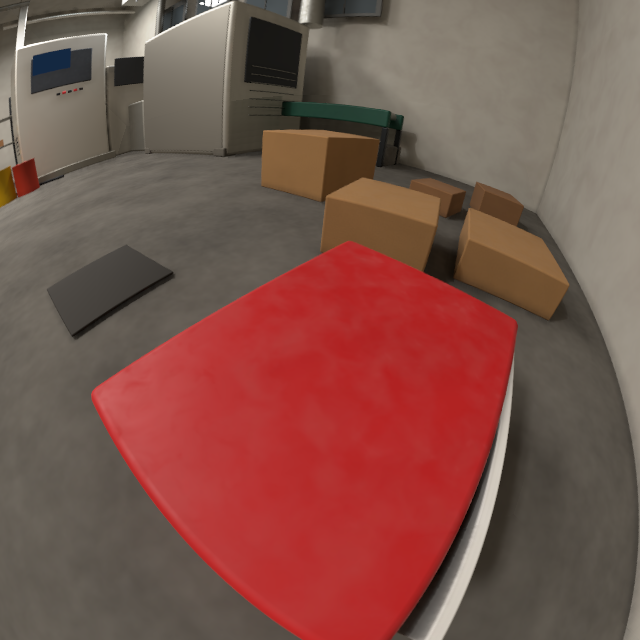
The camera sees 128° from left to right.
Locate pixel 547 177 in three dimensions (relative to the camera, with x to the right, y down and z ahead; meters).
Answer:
(2.497, -1.564, 2.170)

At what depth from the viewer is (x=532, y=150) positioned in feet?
6.940

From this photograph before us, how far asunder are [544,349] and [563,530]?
0.536 metres

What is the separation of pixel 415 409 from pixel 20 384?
2.636ft

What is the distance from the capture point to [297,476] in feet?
0.634

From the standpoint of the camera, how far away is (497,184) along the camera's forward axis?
256.6 cm

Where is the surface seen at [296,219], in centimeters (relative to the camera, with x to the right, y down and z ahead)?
(-9.9, -42.2, 115.1)

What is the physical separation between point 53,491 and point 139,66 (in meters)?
5.460

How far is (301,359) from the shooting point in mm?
284

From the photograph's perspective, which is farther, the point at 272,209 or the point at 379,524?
the point at 272,209

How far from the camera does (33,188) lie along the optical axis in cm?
198.9

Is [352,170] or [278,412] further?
[352,170]

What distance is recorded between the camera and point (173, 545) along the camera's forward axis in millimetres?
275

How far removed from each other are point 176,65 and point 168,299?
3.252 m

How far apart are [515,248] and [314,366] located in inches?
36.41

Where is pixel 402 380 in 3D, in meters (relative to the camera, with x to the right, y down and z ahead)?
(0.083, 0.061, 0.275)

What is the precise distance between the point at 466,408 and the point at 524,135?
3.446 meters

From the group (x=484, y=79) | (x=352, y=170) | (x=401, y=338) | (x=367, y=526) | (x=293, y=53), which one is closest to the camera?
(x=367, y=526)

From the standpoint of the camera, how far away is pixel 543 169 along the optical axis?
215.2cm

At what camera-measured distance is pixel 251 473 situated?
19.0 centimetres

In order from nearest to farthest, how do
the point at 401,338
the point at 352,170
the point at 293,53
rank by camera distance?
the point at 401,338, the point at 352,170, the point at 293,53

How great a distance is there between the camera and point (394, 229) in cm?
78.0

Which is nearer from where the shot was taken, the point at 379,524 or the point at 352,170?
the point at 379,524
